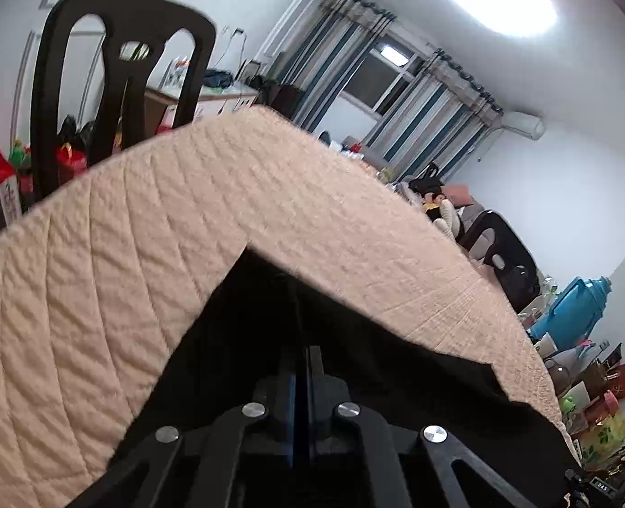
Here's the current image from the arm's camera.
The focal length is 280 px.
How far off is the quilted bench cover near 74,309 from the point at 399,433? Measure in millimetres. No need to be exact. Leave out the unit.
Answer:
146
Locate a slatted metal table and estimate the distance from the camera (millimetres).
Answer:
not in view
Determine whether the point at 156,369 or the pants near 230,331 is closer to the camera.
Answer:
point at 156,369
